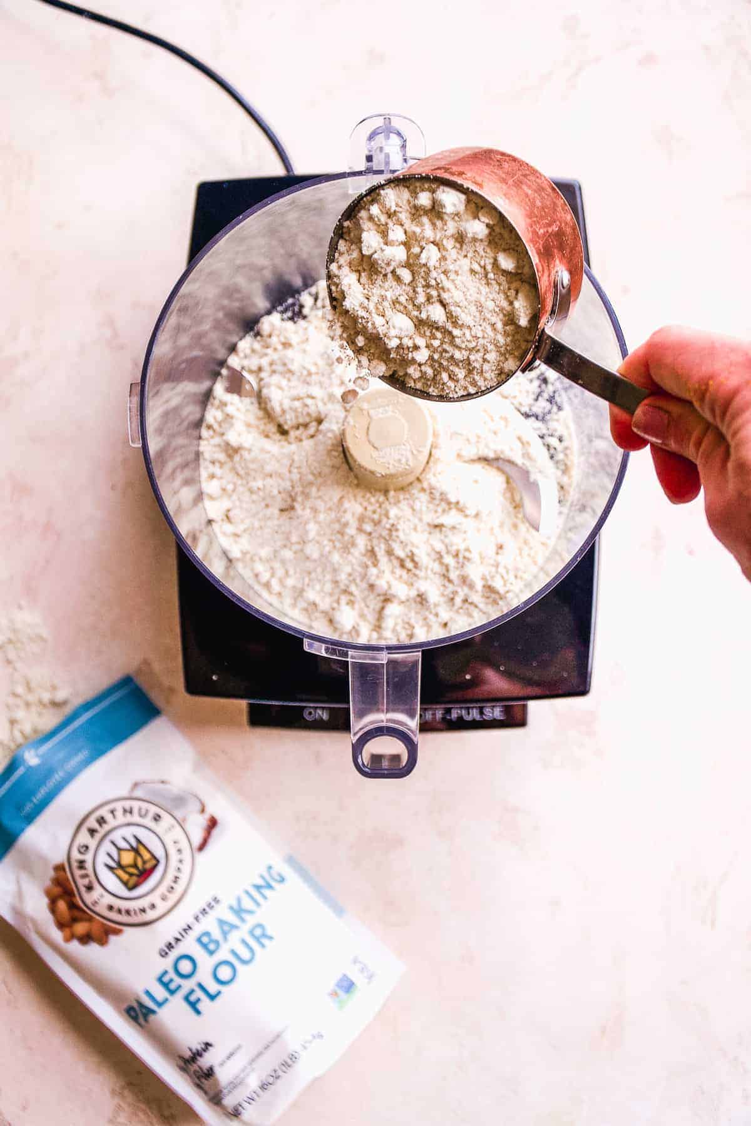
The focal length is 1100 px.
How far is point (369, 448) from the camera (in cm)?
44.3
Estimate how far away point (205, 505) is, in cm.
47.4
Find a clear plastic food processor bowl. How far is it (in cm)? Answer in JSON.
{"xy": [184, 390], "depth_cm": 48.1}
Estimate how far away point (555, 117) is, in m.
0.544
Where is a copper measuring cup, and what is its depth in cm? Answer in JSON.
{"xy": [543, 251], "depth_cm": 38.0}
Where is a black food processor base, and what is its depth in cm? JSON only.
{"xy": [322, 680], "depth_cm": 48.7}
